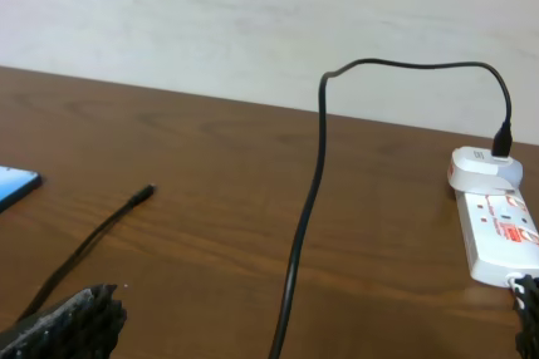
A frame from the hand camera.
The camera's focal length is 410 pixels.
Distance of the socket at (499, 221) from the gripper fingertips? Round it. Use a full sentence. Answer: The gap from the gripper tips to the socket at (499, 221) is around 33 cm.
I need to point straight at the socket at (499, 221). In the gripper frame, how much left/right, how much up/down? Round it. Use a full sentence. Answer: To center the socket at (499, 221) on the tool axis, the gripper moves 17 cm to the right and 13 cm down.
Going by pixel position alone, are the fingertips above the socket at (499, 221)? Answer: No.
